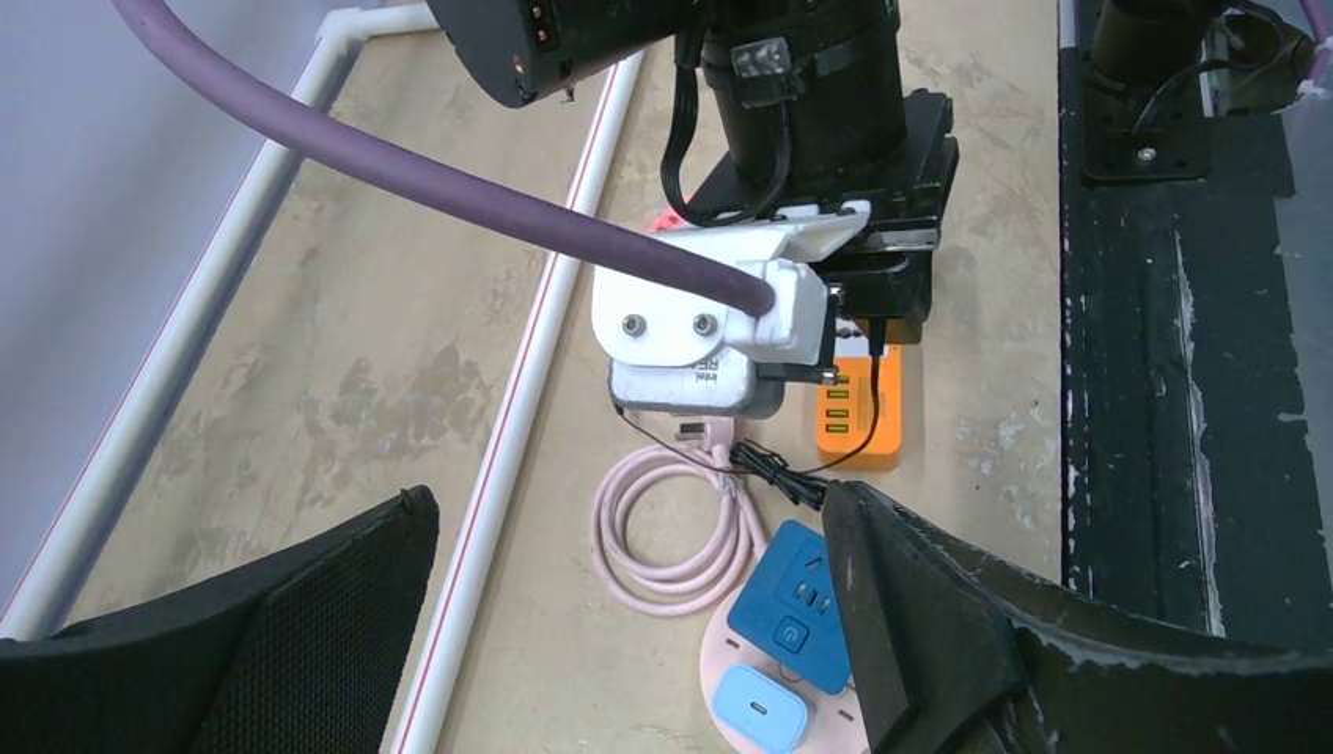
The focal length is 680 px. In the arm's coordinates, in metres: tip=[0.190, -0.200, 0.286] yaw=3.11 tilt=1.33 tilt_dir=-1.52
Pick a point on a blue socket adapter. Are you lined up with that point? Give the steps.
Blue socket adapter: pixel (785, 619)
Going straight down, the gripper lands at: (781, 615)
Error right in the image ~ 0.002 m
Error up in the image ~ -0.002 m
Image right, in the arm's axes = (cos(yaw), sin(yaw)) = (cos(3.11), sin(3.11)) = (-1.000, 0.032)
Image up, in the arm's axes = (-sin(yaw), cos(yaw)) = (-0.032, -1.000)
Move = error right * image right + error up * image up = 0.002 * (-1.000, 0.032) + (-0.002) * (-0.032, -1.000) = (-0.002, 0.002) m
Target = tip + move = (0.190, -0.200) + (-0.002, 0.002) = (0.188, -0.198) m
Length of the move = sqrt((-0.002)**2 + 0.002**2) = 0.003 m
Lined up (within 0.02 m)? 0.003 < 0.02, so yes
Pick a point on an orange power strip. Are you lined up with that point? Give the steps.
Orange power strip: pixel (844, 409)
Going straight down, the gripper lands at: (781, 615)
Error right in the image ~ 0.037 m
Error up in the image ~ 0.123 m
Image right, in the arm's axes = (cos(yaw), sin(yaw)) = (cos(3.11), sin(3.11)) = (-1.000, 0.032)
Image up, in the arm's axes = (-sin(yaw), cos(yaw)) = (-0.032, -1.000)
Move = error right * image right + error up * image up = 0.037 * (-1.000, 0.032) + 0.123 * (-0.032, -1.000) = (-0.041, -0.122) m
Target = tip + move = (0.190, -0.200) + (-0.041, -0.122) = (0.149, -0.322) m
Length of the move = sqrt((-0.041)**2 + (-0.122)**2) = 0.129 m
Lined up (within 0.02 m)? 0.129 >= 0.02, so no
